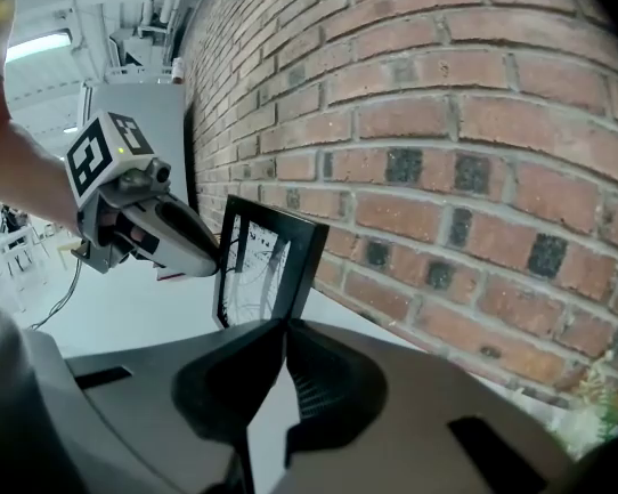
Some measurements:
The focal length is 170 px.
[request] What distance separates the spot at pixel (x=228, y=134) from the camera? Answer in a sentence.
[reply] It's about 45 cm away.
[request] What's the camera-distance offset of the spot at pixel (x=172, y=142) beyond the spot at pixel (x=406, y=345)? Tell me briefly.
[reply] About 41 cm.
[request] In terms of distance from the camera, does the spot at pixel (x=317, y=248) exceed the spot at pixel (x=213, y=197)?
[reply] nope
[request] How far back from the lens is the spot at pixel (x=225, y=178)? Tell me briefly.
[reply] Depth: 53 cm.
